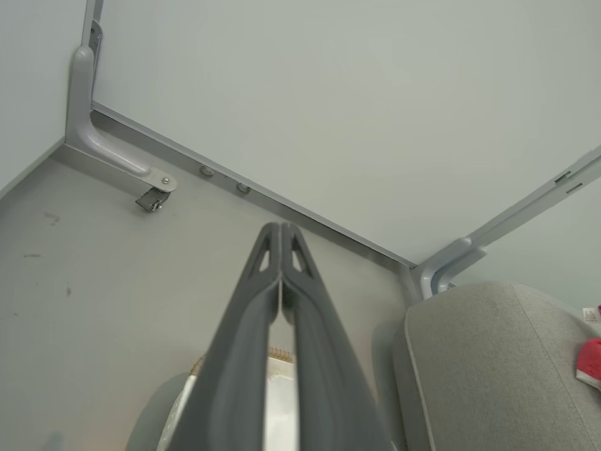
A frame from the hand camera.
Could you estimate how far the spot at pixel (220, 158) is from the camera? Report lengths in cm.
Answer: That's 68.0 cm.
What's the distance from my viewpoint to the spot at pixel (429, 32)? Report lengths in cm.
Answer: Roughly 50.7 cm from the viewpoint.
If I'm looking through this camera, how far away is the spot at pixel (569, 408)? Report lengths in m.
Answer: The depth is 0.425 m.
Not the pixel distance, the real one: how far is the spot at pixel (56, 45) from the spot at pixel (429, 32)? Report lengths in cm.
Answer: Looks like 55.9 cm.
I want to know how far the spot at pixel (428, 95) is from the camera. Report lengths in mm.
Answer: Roughly 582 mm from the viewpoint.
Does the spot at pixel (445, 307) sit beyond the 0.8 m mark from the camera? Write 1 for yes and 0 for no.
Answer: 0
